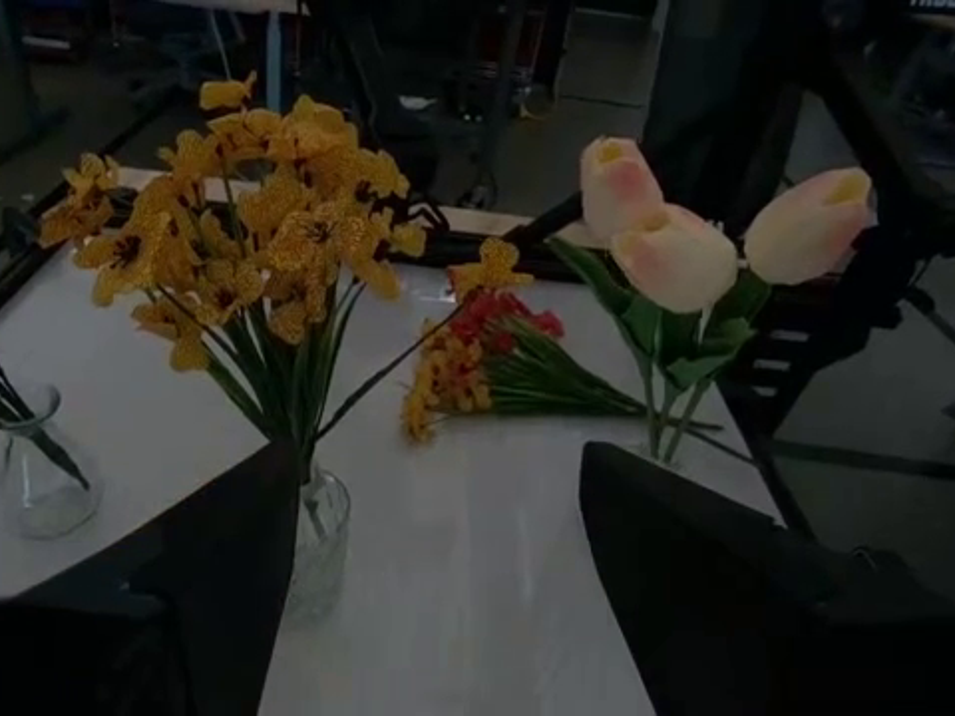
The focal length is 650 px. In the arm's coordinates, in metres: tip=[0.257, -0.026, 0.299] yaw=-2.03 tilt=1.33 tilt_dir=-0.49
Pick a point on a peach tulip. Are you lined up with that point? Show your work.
Peach tulip: pixel (810, 221)
Spot straight below the gripper: below the image
Gap right in the image ≈ 0.133 m
Gap up in the image ≈ 0.127 m
Image right, in the arm's axes = (cos(yaw), sin(yaw)) = (cos(-2.03), sin(-2.03)) = (-0.443, -0.896)
Image up, in the arm's axes = (-sin(yaw), cos(yaw)) = (0.896, -0.443)
Move = gap right × image right + gap up × image up = 0.133 × (-0.443, -0.896) + 0.127 × (0.896, -0.443) = (0.055, -0.175) m
Goal = tip + move = (0.257, -0.026) + (0.055, -0.175) = (0.312, -0.201) m
Distance to move = √(0.055² + (-0.175)²) = 0.183 m
Lined up (within 0.02 m)? 0.183 ≥ 0.02, so no
